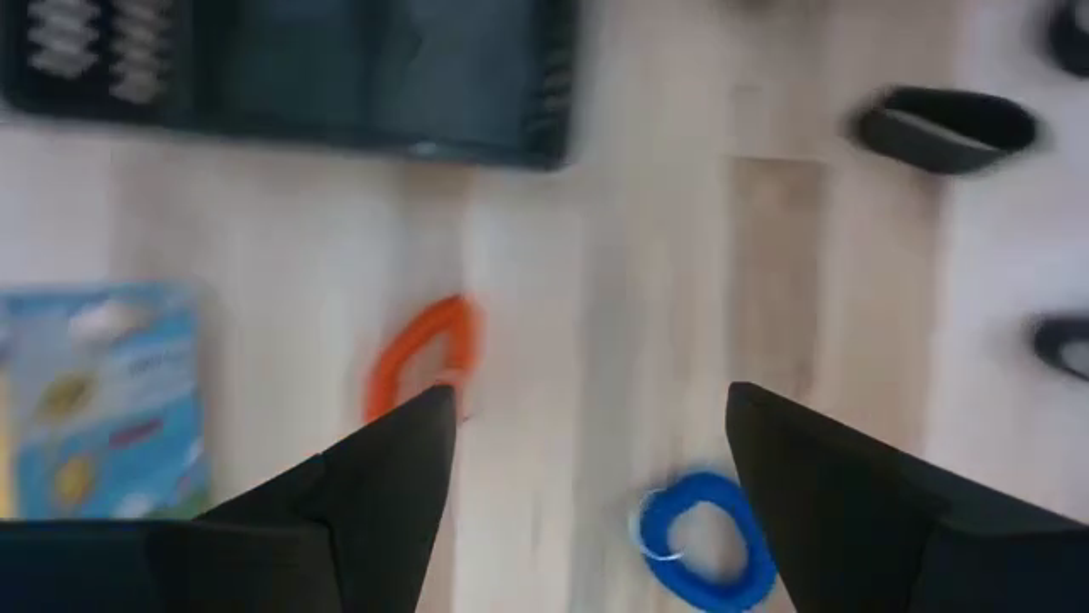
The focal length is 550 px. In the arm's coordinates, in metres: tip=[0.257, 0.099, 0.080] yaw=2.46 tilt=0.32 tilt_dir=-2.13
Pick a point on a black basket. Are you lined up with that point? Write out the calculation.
Black basket: at (433, 79)
Going straight down, the gripper lands at: (587, 354)
Error right in the image ≈ -0.054 m
Error up in the image ≈ 0.100 m
Image right, in the arm's axes = (cos(yaw), sin(yaw)) = (cos(2.46), sin(2.46)) = (-0.777, 0.630)
Image up, in the arm's axes = (-sin(yaw), cos(yaw)) = (-0.630, -0.777)
Move = error right * image right + error up * image up = -0.054 * (-0.777, 0.630) + 0.100 * (-0.630, -0.777) = (-0.021, -0.112) m
New position = tip + move = (0.257, 0.099) + (-0.021, -0.112) = (0.236, -0.013) m
Length of the move = sqrt((-0.021)^2 + (-0.112)^2) = 0.114 m
Lined up (within 0.02 m)? 0.114 >= 0.02, so no
